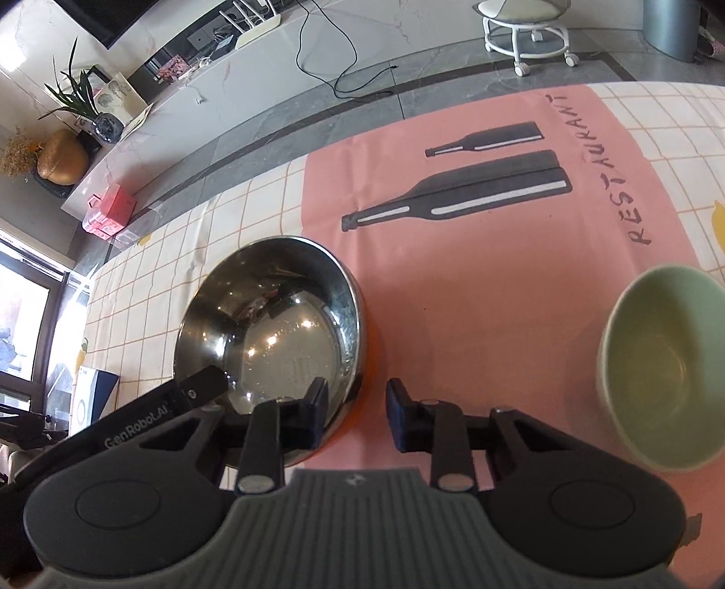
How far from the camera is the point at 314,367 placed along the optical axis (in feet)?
0.52

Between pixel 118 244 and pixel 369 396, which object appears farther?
pixel 118 244

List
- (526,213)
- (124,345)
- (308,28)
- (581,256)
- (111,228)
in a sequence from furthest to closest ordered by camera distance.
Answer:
(111,228) > (308,28) > (124,345) > (526,213) > (581,256)

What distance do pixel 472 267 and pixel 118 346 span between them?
15.56 inches

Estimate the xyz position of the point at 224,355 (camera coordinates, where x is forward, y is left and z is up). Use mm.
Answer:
(176, 72, -28)

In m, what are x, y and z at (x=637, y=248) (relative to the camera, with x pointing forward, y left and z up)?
(0.157, -0.177, 0.036)

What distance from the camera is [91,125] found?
44.77 inches

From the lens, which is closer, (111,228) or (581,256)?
(581,256)

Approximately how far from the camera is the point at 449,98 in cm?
79.8

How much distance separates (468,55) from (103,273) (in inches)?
45.57

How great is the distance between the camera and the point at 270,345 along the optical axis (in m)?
0.17

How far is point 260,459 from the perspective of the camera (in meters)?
0.06

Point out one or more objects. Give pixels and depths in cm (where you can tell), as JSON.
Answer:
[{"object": "steel bowl", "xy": [272, 326], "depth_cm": 17.7}, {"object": "empty green bowl", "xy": [666, 381]}]

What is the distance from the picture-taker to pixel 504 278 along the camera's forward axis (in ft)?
0.62

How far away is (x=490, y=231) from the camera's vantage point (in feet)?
0.67

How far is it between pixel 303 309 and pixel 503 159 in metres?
0.18

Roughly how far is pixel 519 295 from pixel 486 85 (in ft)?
2.92

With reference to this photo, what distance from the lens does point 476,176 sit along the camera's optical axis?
0.724 ft
